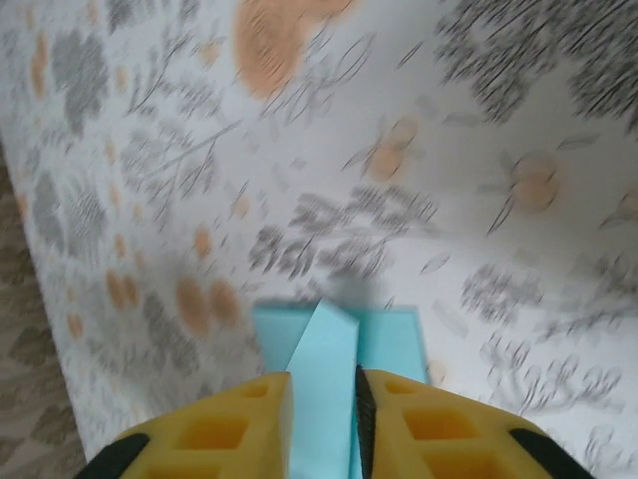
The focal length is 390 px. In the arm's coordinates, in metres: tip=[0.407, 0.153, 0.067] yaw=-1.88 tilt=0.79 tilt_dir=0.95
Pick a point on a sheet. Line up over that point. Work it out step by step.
Sheet: pixel (213, 157)
Where the gripper would land: (437, 317)
Gap right in the image ~ -0.128 m
Gap up in the image ~ 0.055 m
Image right, in the arm's axes = (cos(yaw), sin(yaw)) = (cos(-1.88), sin(-1.88)) = (-0.304, -0.953)
Image up, in the arm's axes = (-sin(yaw), cos(yaw)) = (0.953, -0.304)
Move = gap right * image right + gap up * image up = -0.128 * (-0.304, -0.953) + 0.055 * (0.953, -0.304) = (0.091, 0.105) m
Target = tip + move = (0.407, 0.153) + (0.091, 0.105) = (0.498, 0.258) m
Length of the move = sqrt(0.091**2 + 0.105**2) = 0.139 m
Lined up already (within 0.02 m)? 0.139 >= 0.02, so no
